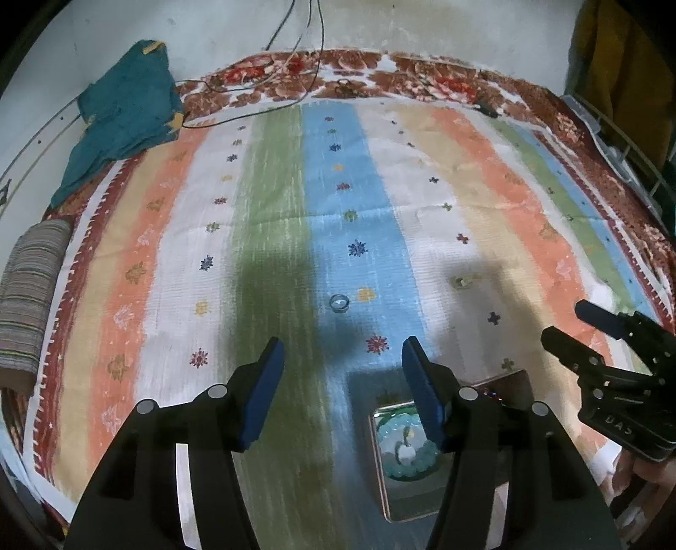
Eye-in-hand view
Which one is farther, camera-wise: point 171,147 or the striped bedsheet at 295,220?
Point 171,147, by depth.

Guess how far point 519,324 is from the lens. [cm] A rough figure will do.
I'd say 26 centimetres.

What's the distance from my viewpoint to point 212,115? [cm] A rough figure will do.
It's roughly 52 centimetres from the lens.

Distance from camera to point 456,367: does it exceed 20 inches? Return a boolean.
False

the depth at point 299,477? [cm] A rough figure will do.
18 centimetres.

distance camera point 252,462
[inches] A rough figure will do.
The depth is 7 inches.

